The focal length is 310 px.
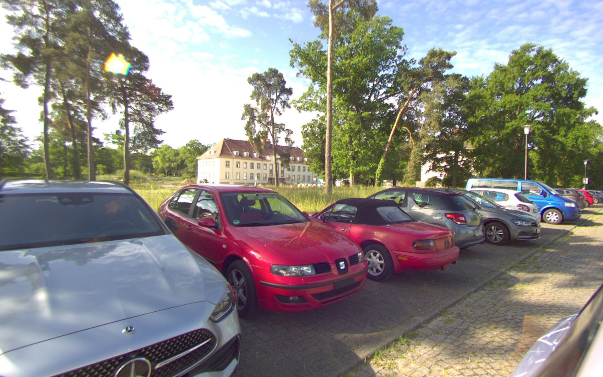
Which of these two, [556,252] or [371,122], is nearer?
[556,252]

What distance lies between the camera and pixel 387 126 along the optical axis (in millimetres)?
48681

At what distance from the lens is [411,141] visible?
44.0 meters

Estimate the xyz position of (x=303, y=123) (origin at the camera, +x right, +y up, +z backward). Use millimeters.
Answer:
(1538, 14259, -75476)

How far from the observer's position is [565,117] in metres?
54.5

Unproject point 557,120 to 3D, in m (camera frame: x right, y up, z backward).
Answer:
(49.03, 11.65, -58.79)

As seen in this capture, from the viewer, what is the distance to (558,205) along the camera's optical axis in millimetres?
13894

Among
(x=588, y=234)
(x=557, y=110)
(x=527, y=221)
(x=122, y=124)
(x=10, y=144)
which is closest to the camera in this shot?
(x=527, y=221)

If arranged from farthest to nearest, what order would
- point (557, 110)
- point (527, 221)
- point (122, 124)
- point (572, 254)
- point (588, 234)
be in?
point (557, 110) > point (122, 124) > point (588, 234) > point (527, 221) > point (572, 254)

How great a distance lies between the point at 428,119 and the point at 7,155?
303 ft

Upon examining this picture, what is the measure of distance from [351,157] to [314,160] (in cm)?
2655

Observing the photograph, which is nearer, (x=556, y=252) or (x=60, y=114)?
(x=556, y=252)

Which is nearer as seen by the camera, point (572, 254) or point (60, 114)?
point (572, 254)

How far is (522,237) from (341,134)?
132 feet

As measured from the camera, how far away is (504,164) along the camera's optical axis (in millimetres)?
48494

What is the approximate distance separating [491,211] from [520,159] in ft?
184

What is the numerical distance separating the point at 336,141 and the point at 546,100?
131ft

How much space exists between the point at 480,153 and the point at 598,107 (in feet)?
167

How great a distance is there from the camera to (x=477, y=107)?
50.1m

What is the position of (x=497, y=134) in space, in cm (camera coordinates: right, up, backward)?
(3863, 928, -6021)

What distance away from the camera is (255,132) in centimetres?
5688

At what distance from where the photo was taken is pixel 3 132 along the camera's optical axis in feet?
260

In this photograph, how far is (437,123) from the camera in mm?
43130
